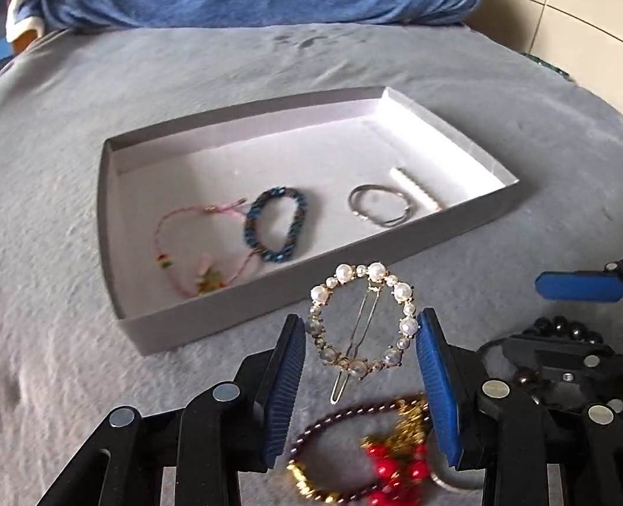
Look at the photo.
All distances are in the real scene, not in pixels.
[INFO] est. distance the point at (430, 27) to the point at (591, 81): 74.3 centimeters.
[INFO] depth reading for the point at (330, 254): 18.5 centimeters.
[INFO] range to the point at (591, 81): 96.5 centimeters.
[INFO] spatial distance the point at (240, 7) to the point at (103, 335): 87.1 centimeters.
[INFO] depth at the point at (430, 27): 85.8 centimeters.
